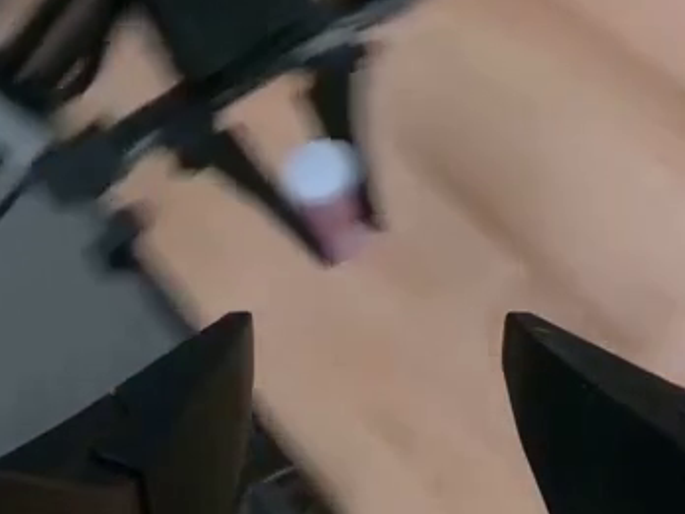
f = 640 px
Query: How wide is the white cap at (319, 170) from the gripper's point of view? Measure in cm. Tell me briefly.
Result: Something like 3.2 cm.
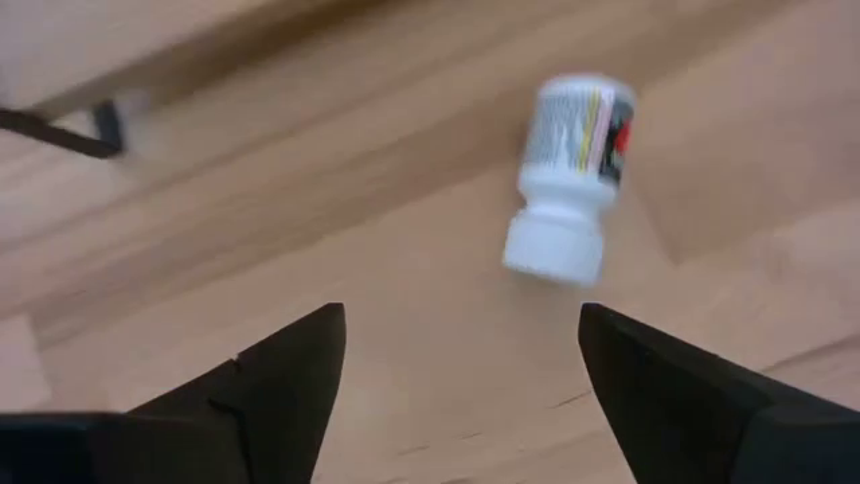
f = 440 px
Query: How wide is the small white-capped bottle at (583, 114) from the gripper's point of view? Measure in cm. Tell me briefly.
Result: Something like 3.4 cm.
